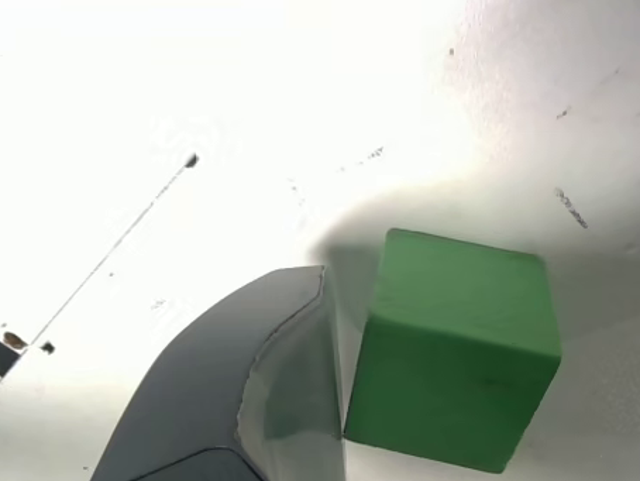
**Question:** Can you estimate how wide the small solid green cube @ (458, 363) actually is in cm?
**Answer:** 3.8 cm, roughly.

**Question:** Need depth of the small solid green cube @ (458, 363) from the camera. I need it in cm.
**Answer:** 11.0 cm from the camera.

**Question:** how long is the small solid green cube @ (458, 363)
I need it in cm.
**Answer:** Around 5.4 cm, longest side.

